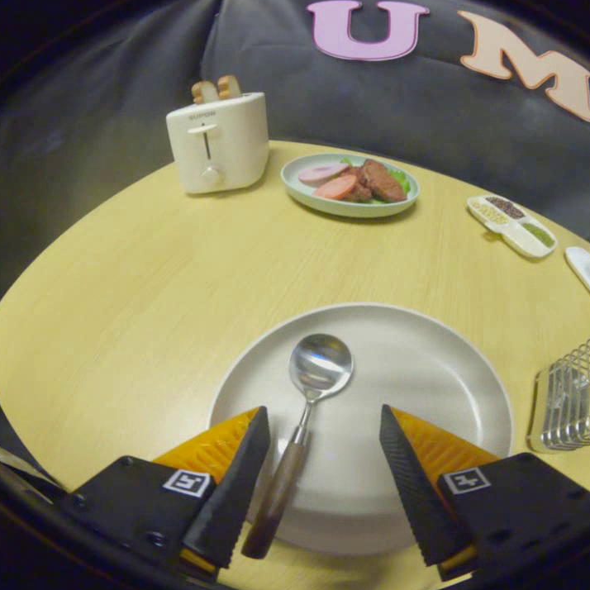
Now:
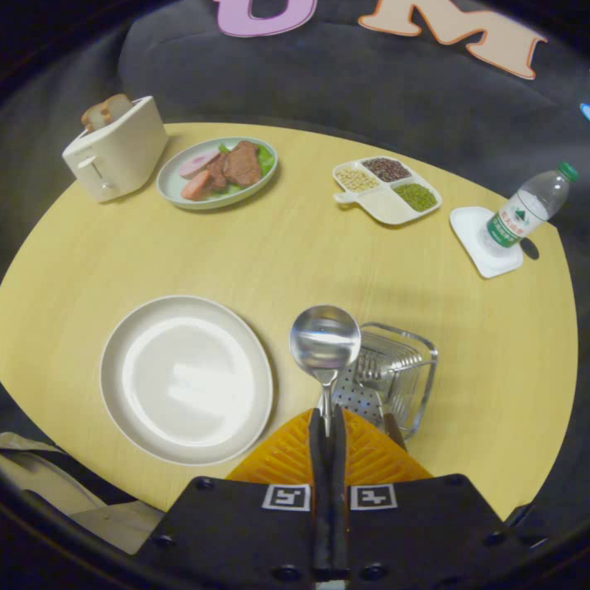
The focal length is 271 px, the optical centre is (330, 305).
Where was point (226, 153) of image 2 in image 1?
[355, 166]
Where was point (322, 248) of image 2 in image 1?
[488, 273]
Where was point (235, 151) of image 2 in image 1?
[367, 166]
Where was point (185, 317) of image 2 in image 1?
[367, 336]
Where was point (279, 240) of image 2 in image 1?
[447, 260]
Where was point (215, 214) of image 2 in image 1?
[363, 225]
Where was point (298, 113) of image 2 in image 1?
[401, 148]
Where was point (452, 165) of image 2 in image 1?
[539, 210]
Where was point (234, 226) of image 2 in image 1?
[391, 240]
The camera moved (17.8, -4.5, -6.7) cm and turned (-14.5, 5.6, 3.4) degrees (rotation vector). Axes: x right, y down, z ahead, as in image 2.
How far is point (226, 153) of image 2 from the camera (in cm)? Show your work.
Same point in image 1: (355, 166)
Lens distortion: too large to triangulate
Depth by eye ≈ 39.8 cm
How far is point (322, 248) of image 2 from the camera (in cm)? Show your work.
Same point in image 1: (488, 273)
Lens distortion: too large to triangulate
Depth by eye ≈ 36.5 cm
